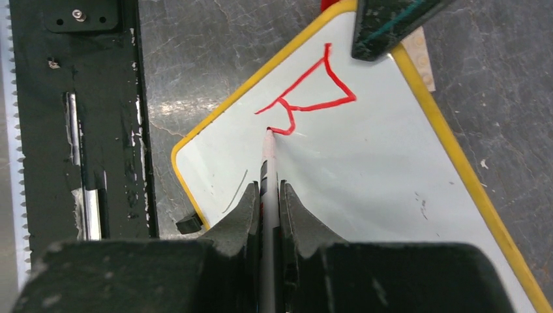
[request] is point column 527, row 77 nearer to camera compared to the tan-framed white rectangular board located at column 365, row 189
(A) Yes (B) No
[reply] (B) No
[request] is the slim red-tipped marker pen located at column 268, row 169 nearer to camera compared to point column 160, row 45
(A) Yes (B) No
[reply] (A) Yes
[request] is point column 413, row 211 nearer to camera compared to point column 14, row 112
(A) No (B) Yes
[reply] (B) Yes
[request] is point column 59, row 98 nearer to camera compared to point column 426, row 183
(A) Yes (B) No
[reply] (B) No
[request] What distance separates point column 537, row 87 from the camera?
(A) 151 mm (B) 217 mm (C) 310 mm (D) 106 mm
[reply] (C) 310 mm
